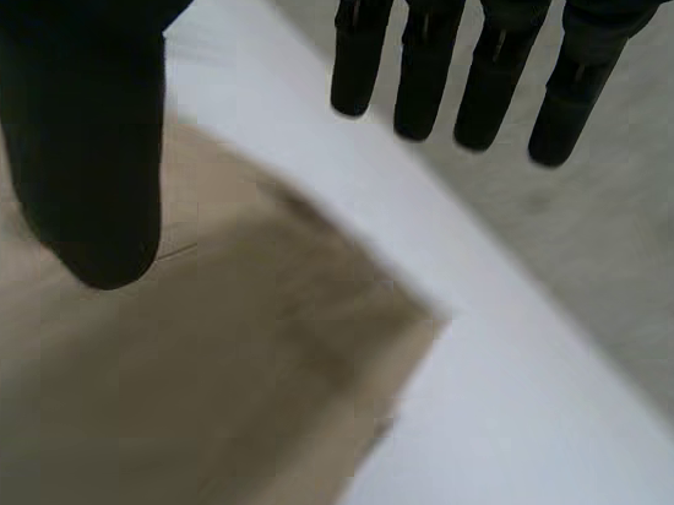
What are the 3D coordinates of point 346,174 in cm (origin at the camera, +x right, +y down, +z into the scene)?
(0.9, -7.7, 48.2)

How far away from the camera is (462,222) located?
0.61 m

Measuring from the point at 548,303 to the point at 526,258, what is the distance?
0.207ft

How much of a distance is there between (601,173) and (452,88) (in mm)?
211

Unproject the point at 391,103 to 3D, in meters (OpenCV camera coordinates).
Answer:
(0.076, -0.207, 0.671)

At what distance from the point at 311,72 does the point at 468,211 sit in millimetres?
276

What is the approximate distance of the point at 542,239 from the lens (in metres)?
0.60

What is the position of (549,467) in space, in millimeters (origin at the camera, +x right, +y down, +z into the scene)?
(165, 167, 366)

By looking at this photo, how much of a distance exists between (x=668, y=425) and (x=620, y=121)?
0.36 m

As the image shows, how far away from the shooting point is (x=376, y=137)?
0.61 metres

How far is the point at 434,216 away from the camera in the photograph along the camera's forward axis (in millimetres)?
561

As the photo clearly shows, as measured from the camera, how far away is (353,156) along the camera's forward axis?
52.5 cm

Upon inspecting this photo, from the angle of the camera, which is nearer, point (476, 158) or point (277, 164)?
point (277, 164)

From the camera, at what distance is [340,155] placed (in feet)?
1.66

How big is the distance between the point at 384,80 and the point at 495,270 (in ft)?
1.00

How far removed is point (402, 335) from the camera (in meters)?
0.36

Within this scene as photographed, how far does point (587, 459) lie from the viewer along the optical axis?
0.41m

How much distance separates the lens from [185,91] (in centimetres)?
40.0

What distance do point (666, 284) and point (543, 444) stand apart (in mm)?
284
